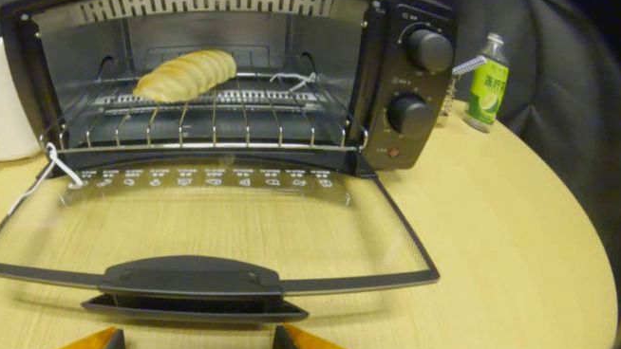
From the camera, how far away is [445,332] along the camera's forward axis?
0.527ft

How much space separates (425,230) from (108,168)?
0.853 feet

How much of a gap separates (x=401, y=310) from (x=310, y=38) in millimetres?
298

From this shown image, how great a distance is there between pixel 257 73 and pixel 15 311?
1.234ft

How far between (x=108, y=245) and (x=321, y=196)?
0.157 metres

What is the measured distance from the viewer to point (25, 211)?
0.158 meters

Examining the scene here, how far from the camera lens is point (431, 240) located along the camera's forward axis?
0.740ft

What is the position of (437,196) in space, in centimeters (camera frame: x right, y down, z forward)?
(12.2, 1.8, 27.6)

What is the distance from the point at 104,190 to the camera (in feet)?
0.661

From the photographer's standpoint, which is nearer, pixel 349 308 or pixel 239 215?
pixel 349 308

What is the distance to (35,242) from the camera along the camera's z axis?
14.3cm

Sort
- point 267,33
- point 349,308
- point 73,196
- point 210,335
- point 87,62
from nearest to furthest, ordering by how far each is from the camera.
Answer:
point 210,335
point 349,308
point 73,196
point 87,62
point 267,33

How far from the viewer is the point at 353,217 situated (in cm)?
22.6

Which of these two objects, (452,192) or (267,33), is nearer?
(452,192)

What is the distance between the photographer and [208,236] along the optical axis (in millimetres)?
184

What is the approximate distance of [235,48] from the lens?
1.214 ft

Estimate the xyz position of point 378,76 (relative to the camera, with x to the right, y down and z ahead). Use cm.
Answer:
(5.3, -8.0, 21.1)

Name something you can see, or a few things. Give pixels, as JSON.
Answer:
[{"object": "pale bread roll", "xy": [185, 76]}, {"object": "black toaster oven", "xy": [233, 71]}]
